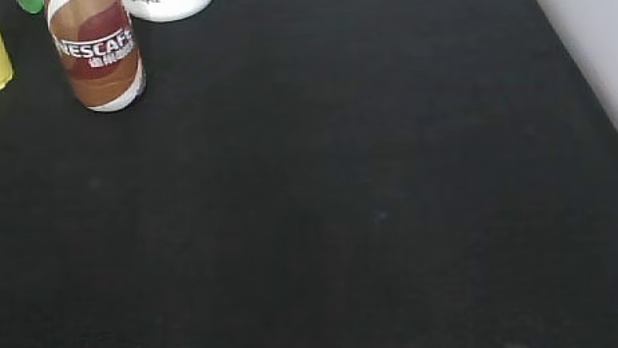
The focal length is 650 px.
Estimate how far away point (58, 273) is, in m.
0.418
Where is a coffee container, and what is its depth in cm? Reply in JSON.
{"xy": [84, 12], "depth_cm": 43.5}
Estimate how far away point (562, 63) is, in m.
0.512
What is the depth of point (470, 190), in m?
0.442
